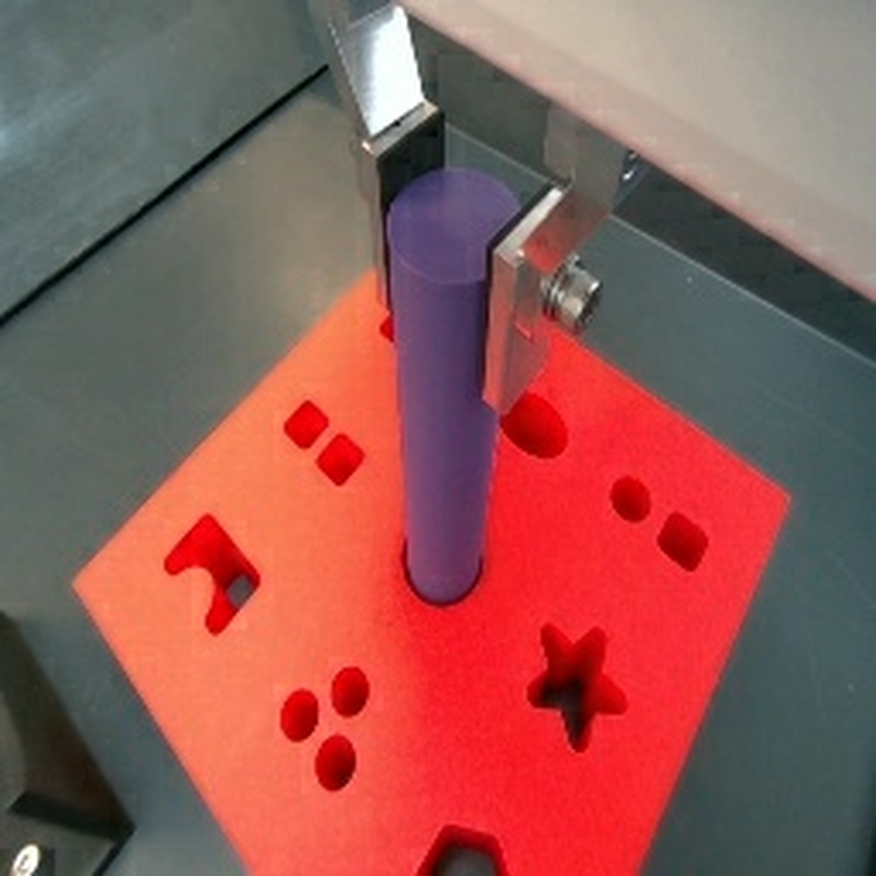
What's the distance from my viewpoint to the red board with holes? 22.8 cm.
